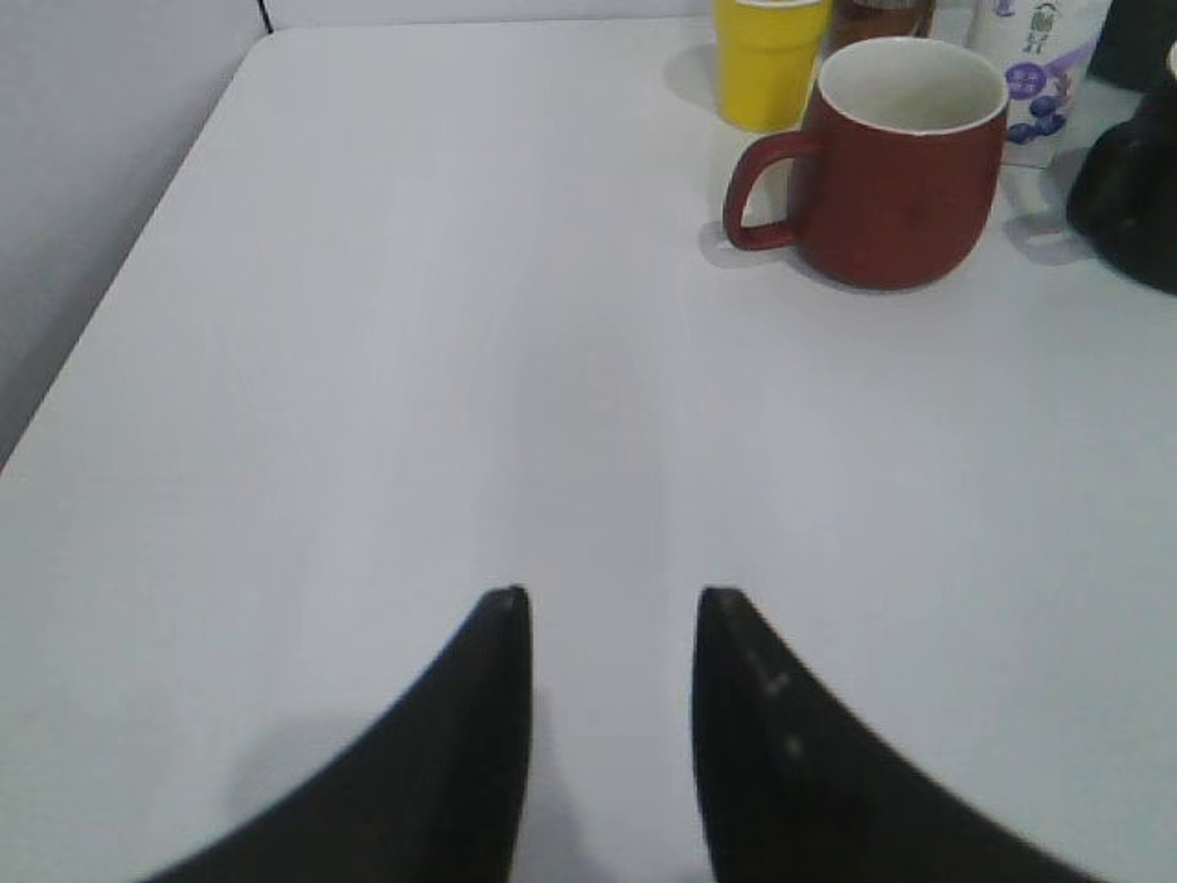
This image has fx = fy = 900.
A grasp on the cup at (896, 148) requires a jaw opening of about 8 cm.
